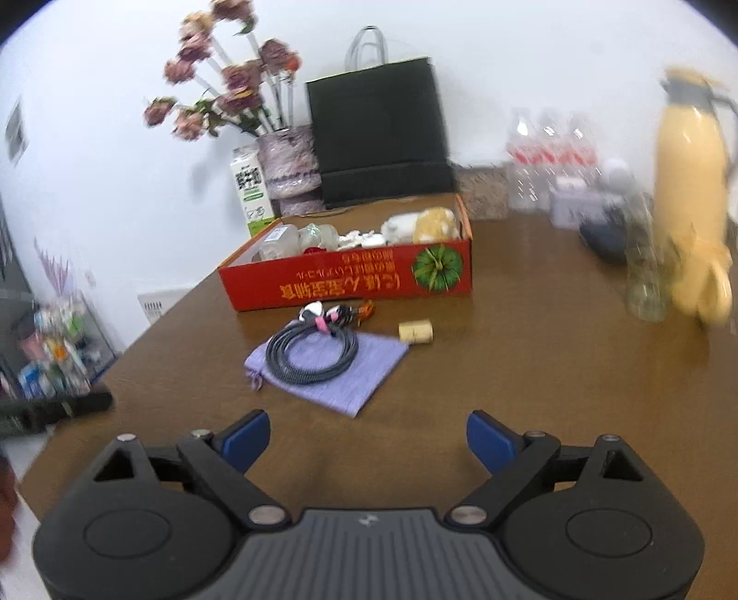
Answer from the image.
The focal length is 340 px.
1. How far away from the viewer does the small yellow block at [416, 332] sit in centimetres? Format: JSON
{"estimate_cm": 32.5}
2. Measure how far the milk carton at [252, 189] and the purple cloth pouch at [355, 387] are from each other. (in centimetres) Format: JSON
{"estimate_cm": 60.7}
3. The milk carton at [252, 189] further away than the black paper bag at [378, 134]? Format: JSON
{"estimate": true}
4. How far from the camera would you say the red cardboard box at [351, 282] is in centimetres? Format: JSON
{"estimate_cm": 40.5}
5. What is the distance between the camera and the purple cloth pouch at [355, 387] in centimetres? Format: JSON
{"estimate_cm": 28.9}
